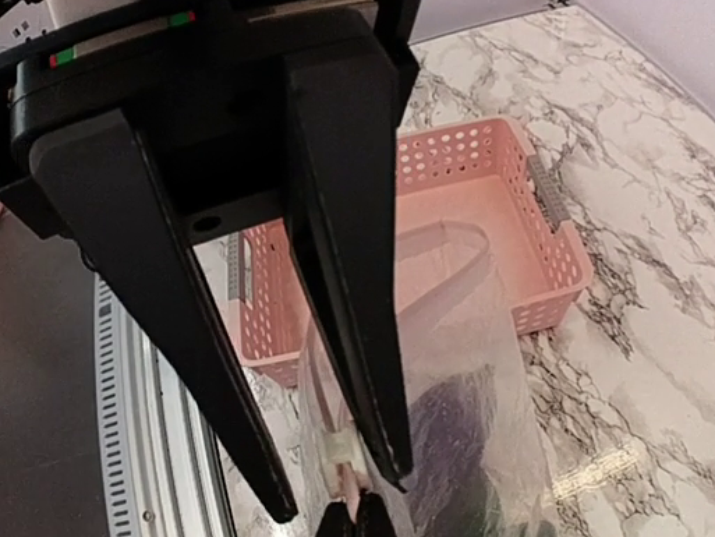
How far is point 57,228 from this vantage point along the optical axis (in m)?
0.105

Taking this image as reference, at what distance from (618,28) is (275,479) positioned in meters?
0.848

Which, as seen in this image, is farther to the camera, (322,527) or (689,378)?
(689,378)

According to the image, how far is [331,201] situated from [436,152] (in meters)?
0.426

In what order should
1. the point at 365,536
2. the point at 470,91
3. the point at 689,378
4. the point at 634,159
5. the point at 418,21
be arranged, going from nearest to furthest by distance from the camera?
the point at 365,536, the point at 689,378, the point at 634,159, the point at 470,91, the point at 418,21

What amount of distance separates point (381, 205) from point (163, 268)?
0.038m

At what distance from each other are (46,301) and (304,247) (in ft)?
1.977

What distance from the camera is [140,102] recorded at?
0.075 metres

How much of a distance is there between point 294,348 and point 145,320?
385 millimetres

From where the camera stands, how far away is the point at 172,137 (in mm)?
86

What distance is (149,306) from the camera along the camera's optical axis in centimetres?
7.3

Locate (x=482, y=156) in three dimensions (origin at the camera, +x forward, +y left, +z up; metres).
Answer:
(0.494, -0.134, 0.119)

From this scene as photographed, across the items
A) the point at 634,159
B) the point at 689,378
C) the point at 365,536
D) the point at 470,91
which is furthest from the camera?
the point at 470,91

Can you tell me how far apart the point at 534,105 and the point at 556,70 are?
9.2 centimetres

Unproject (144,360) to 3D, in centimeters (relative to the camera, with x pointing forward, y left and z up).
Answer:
(48.0, 23.0, -9.9)

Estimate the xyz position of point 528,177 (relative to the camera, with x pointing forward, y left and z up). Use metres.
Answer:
(0.437, -0.164, 0.087)

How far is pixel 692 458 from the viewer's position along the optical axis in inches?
12.76

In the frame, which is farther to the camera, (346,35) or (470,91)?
(470,91)

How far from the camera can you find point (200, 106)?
8.3 cm

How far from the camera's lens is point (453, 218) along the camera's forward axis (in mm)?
498

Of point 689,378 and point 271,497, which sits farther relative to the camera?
point 689,378

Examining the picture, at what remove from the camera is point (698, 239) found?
42.9 cm

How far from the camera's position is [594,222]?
0.466 meters
